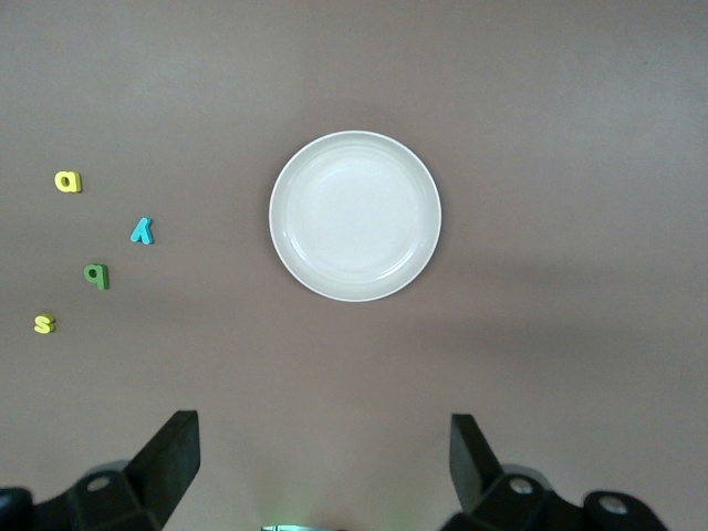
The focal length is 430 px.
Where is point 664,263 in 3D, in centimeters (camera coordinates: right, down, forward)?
(37.8, -0.4, 52.1)

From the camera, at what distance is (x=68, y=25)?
18.39 inches

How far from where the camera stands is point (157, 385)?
583mm

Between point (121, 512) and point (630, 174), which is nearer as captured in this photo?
point (121, 512)

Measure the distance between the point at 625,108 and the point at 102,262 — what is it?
651mm

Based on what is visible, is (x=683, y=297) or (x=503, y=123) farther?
(x=683, y=297)

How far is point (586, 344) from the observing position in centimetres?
55.1

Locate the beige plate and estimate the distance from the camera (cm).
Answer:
[355, 216], 51.2 cm

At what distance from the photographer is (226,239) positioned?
1.729 feet

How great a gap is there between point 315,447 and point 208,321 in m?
0.233

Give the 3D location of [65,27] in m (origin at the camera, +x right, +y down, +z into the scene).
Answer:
(-0.321, -0.265, 0.468)

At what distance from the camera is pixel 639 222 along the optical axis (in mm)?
510

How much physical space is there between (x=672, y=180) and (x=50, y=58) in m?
0.726

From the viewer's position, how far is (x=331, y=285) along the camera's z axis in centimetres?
52.5

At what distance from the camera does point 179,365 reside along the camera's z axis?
1.883 ft

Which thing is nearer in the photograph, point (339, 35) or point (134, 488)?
point (134, 488)

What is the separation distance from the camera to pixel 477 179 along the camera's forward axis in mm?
501

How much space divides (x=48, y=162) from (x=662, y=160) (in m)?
0.722
